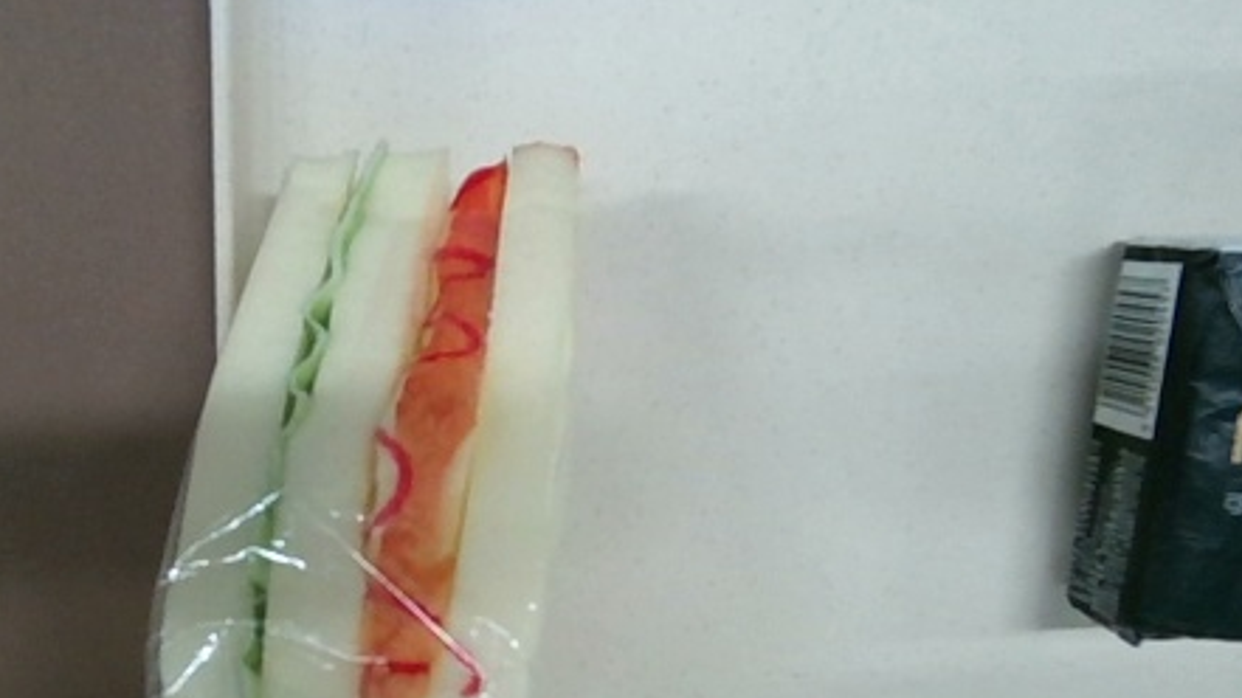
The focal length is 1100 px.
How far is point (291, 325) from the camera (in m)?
0.161
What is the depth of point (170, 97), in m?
0.202
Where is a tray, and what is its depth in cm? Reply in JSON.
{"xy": [832, 184], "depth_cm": 20.7}
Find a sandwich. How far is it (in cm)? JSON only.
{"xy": [384, 522], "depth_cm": 14.0}
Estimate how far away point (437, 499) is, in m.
0.142
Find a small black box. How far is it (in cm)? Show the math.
Location: (1229, 446)
Opposite edges: (1216, 249), (1216, 637)
Size in the image = 637 - 249 = 388 px
Real size ~ 7.1 cm
Depth = focal length * real size / size in the image = 1100 * 7.1 / 388 = 20.1 cm
